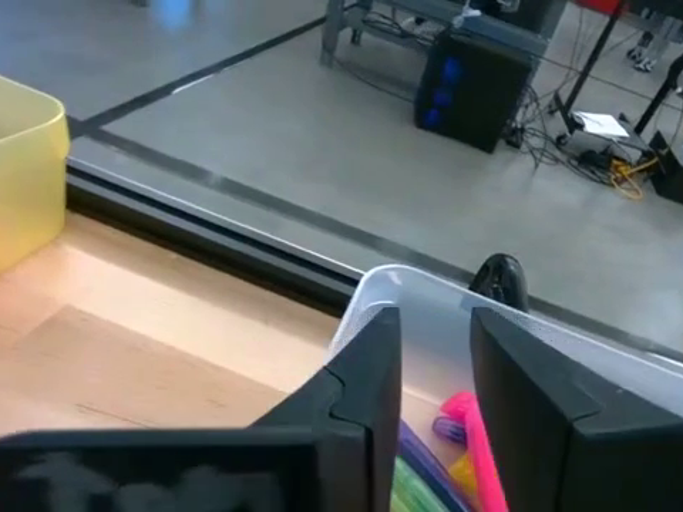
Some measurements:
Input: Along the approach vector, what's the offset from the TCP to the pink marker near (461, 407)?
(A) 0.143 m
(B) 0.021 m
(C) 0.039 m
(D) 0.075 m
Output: (D)
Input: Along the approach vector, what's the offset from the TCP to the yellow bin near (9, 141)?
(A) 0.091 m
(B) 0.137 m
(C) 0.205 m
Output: (A)
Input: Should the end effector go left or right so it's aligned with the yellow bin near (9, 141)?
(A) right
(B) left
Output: (B)
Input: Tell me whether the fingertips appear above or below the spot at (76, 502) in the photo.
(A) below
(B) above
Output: (B)
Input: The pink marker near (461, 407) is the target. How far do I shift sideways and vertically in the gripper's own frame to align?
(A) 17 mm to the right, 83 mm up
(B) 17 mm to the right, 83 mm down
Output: (B)
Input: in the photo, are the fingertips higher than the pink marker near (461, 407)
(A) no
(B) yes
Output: (B)
